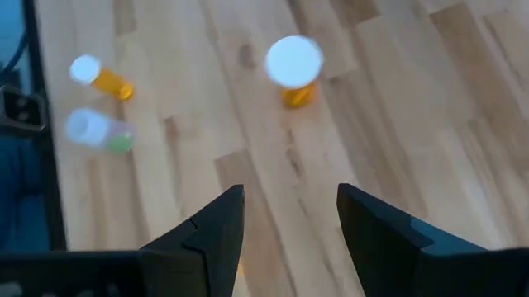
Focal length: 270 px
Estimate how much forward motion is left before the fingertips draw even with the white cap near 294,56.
around 138 millimeters
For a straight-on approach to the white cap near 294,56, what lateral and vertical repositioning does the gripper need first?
right: 11 millimeters, then up: 50 millimeters
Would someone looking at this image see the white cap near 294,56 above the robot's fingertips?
yes
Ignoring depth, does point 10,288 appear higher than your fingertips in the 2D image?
no
